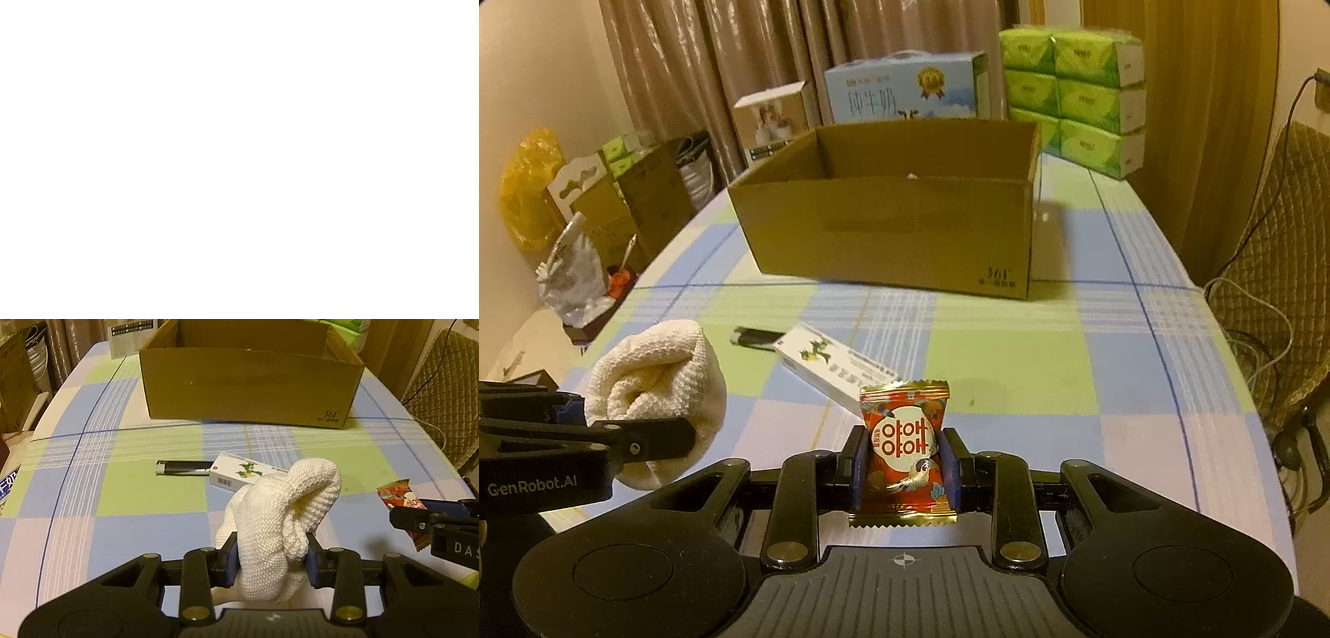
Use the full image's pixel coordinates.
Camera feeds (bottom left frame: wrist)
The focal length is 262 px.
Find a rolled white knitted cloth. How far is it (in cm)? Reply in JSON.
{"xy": [279, 528], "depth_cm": 12.3}
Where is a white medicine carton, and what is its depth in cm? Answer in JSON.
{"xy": [238, 474], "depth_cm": 31.2}
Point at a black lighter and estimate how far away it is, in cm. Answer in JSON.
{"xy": [183, 467], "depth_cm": 33.0}
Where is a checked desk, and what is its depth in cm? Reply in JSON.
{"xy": [105, 528], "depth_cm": 25.8}
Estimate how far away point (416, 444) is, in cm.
45.7
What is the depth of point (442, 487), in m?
0.386
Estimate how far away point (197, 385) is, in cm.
35.9
